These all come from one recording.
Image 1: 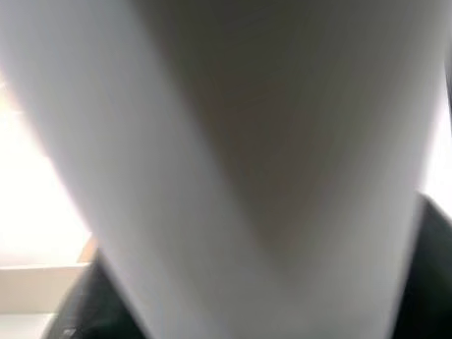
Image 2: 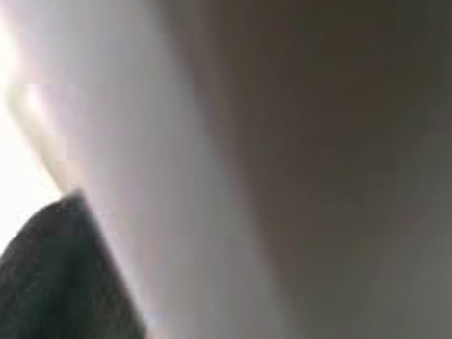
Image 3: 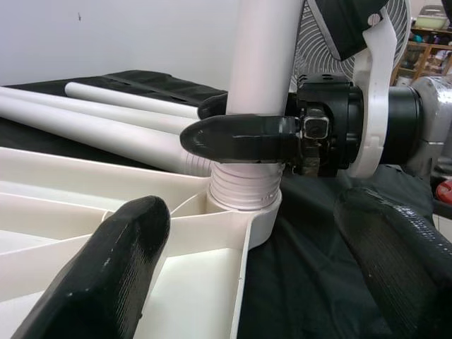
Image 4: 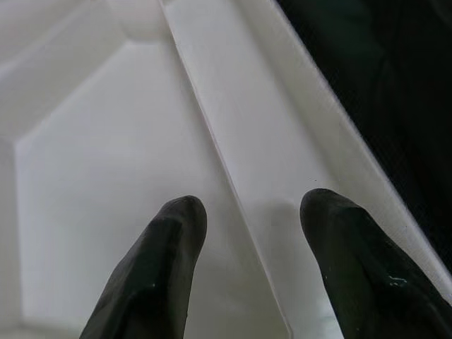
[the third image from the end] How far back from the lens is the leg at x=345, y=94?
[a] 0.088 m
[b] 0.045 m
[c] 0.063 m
b

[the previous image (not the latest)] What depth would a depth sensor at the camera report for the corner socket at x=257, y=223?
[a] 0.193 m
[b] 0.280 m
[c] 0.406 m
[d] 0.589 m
a

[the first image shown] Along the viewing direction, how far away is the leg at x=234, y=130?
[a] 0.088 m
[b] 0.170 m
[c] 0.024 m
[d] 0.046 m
d

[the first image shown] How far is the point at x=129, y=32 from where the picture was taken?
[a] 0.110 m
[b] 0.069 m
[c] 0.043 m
c

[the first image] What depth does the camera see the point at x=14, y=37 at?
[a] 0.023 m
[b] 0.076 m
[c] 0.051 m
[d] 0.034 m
c

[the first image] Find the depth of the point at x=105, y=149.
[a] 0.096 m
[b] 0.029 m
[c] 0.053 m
c

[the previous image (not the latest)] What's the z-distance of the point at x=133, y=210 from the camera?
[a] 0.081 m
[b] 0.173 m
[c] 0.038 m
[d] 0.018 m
a

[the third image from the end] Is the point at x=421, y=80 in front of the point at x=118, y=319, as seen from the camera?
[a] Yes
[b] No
a

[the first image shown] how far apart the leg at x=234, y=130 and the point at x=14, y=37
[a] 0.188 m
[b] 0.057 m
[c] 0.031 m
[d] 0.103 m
c

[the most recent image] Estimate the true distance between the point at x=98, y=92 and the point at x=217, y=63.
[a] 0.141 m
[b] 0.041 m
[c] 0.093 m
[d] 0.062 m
c

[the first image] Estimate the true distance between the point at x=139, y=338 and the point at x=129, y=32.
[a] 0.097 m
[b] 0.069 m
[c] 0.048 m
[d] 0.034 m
c

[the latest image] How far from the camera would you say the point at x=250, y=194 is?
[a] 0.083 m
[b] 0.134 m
b

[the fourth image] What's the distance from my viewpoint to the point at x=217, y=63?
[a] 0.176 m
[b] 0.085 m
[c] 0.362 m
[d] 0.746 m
a

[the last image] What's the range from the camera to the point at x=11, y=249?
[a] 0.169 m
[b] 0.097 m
a

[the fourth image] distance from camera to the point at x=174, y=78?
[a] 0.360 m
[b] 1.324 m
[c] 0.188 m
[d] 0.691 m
c

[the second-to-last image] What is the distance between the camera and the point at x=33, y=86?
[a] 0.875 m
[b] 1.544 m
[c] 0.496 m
c

